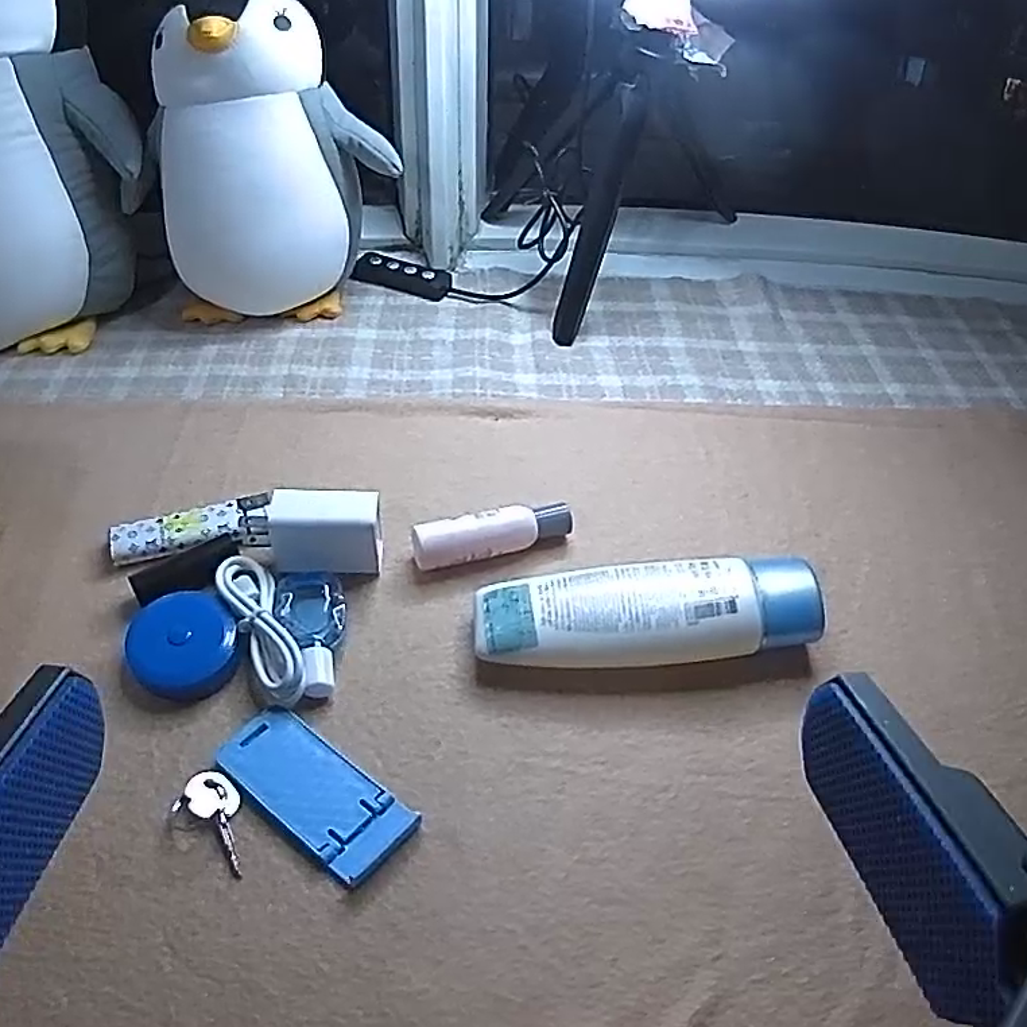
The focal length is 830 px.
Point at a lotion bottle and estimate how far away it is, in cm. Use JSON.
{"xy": [648, 611], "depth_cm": 31.9}
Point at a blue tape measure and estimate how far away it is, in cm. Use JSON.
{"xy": [177, 644], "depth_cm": 32.3}
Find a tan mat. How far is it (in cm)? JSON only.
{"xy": [581, 983], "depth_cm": 23.0}
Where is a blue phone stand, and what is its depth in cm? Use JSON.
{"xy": [318, 793], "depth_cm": 28.4}
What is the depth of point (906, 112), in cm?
53.3
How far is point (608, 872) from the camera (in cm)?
26.2
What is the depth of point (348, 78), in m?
0.54
